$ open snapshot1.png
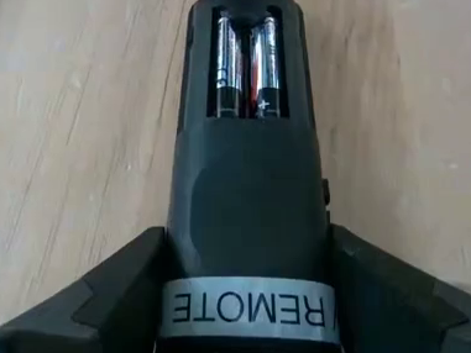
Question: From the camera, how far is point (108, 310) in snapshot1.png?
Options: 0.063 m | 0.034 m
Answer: 0.063 m

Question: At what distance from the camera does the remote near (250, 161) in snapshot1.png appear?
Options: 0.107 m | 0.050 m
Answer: 0.107 m

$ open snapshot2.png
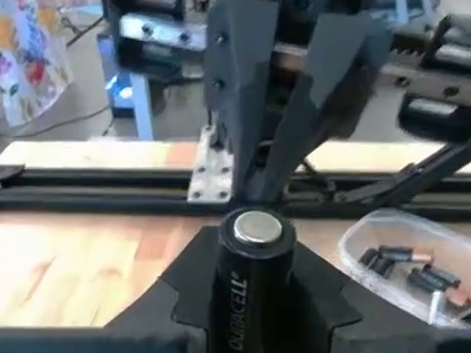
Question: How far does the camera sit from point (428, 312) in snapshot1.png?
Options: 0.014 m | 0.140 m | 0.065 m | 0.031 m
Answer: 0.065 m

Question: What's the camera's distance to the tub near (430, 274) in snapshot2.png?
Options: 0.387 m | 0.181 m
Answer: 0.387 m

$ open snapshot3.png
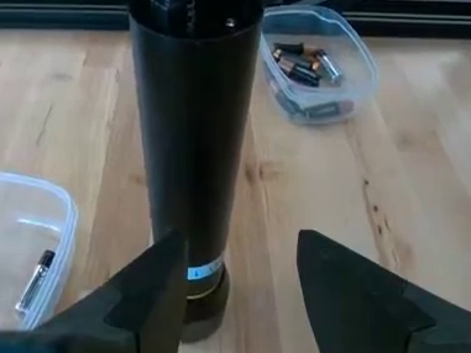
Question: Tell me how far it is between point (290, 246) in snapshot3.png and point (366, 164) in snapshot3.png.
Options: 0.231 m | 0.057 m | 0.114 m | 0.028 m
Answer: 0.114 m

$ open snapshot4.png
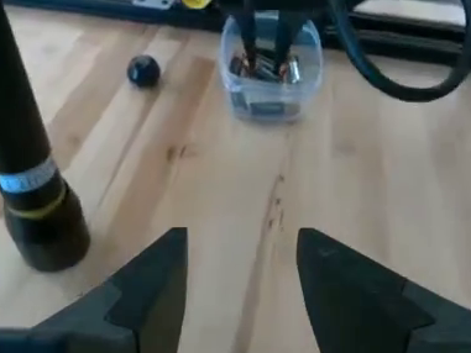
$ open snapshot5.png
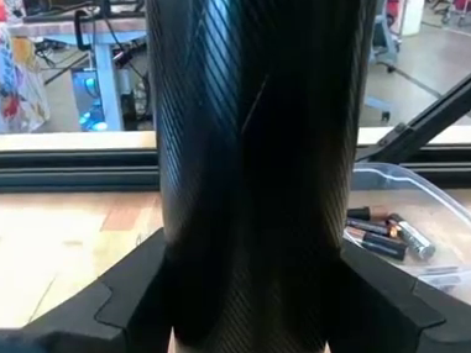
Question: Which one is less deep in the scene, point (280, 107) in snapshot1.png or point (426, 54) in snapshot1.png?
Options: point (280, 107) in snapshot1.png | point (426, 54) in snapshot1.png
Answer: point (280, 107) in snapshot1.png

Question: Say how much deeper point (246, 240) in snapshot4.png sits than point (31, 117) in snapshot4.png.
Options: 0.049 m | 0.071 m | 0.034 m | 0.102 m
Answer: 0.102 m

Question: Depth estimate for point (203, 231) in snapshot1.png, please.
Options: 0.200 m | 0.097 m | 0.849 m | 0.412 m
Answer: 0.097 m

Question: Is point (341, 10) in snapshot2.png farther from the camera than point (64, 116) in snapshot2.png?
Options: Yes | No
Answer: No

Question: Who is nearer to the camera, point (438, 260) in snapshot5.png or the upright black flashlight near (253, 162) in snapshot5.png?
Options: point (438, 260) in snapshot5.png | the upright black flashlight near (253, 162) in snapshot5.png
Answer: the upright black flashlight near (253, 162) in snapshot5.png

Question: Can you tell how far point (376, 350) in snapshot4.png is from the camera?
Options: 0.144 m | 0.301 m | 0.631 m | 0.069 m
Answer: 0.069 m

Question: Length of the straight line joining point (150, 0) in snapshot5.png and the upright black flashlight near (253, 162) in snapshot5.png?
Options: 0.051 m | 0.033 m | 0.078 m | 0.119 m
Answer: 0.033 m

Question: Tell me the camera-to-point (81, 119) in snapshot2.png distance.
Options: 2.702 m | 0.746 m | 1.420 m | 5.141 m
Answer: 2.702 m

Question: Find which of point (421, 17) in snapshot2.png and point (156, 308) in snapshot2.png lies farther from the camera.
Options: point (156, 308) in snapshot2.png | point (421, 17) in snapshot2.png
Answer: point (421, 17) in snapshot2.png

